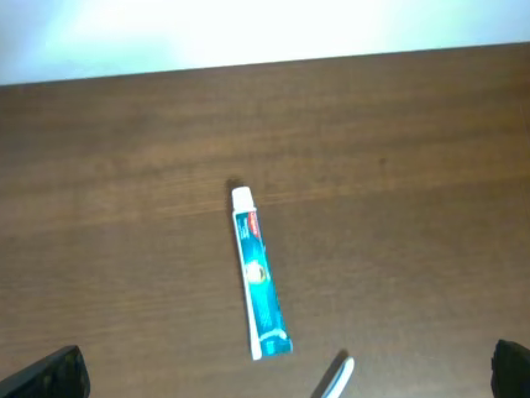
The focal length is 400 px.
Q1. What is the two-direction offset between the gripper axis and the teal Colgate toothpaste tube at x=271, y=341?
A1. Move 0.8 cm left and 16.4 cm down.

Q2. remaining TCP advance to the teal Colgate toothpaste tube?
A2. 19.6 cm ahead.

